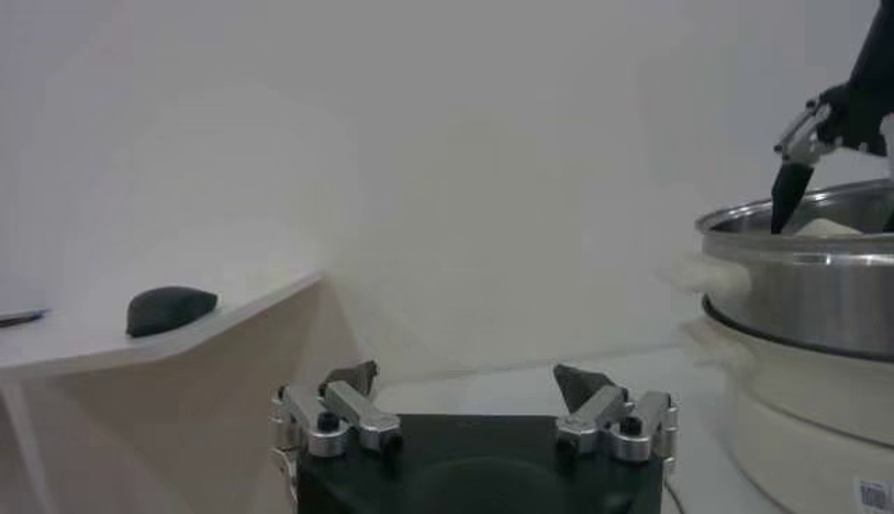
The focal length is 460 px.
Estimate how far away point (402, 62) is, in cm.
66.2
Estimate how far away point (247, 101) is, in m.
0.709
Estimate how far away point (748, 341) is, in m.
0.337
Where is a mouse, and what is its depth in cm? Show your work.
Position in the image: (165, 307)
Opposite edges: (128, 316), (217, 299)
Apparent span = √((217 - 128)² + (316 - 299)²) = 91 px
Physical span ≈ 9.5 cm
Distance from the camera = focal length · physical span / apparent span = 460 · 9.5 / 91 = 48.0 cm
